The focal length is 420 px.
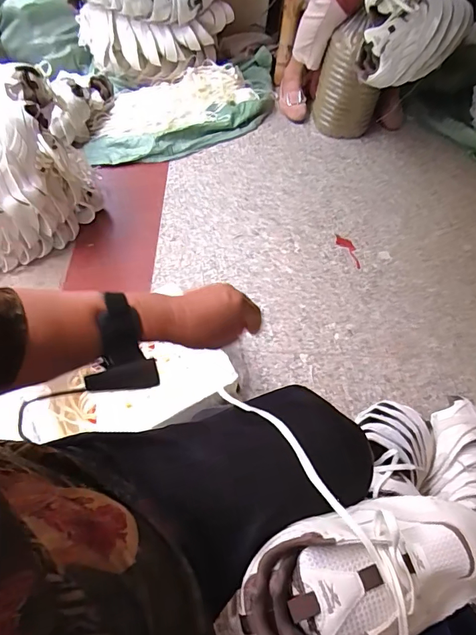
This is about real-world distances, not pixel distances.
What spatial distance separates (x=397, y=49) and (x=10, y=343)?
1.156 metres

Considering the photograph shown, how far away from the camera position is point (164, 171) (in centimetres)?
131.6

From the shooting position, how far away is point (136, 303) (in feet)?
1.331

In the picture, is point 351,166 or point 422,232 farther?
point 351,166

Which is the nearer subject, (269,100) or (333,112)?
(333,112)

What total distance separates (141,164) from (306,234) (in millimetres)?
566

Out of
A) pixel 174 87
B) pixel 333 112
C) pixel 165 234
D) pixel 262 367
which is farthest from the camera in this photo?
pixel 174 87

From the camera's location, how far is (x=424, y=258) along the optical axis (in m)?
1.169

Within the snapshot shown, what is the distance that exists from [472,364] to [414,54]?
785mm

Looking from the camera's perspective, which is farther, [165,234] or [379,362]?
[165,234]

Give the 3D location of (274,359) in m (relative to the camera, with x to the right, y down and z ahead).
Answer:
(0.084, 0.097, 0.970)

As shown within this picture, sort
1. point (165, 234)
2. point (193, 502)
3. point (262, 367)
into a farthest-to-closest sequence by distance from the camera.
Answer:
point (165, 234) > point (262, 367) > point (193, 502)

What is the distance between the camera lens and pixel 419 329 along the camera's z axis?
1.052 m

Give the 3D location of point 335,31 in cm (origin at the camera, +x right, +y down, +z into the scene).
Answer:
(27.6, -80.6, 118.0)

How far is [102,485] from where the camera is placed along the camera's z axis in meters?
0.363

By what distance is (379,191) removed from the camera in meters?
1.295

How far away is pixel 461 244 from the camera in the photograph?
3.933 ft

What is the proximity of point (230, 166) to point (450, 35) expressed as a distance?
65.6cm

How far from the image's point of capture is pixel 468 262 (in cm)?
116.9

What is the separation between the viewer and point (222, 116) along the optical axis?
4.525 feet

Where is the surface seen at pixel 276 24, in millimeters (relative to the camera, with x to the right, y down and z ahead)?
(137, -1041, 1482)

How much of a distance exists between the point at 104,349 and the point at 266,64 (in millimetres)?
1411

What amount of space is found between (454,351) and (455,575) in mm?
745
